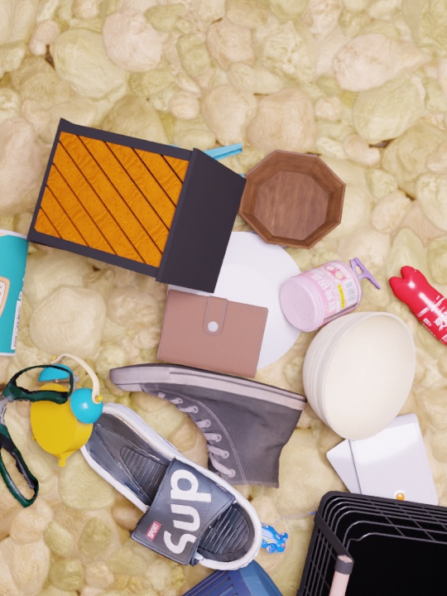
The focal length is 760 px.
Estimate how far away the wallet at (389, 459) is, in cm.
91.1
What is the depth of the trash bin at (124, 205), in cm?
85.9
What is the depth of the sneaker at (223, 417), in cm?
89.9
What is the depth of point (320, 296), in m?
0.86
